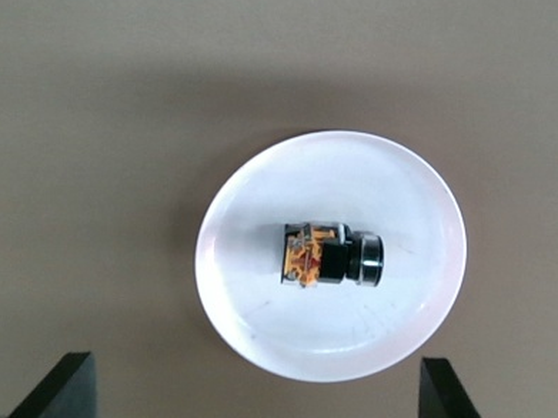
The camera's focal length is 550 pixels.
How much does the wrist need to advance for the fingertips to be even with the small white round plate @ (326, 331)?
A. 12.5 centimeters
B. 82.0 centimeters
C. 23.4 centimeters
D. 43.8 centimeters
C

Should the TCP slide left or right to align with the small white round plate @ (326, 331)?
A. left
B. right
B

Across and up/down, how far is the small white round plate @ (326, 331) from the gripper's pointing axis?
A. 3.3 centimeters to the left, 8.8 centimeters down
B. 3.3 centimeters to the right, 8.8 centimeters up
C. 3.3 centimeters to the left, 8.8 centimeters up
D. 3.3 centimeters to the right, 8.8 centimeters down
D

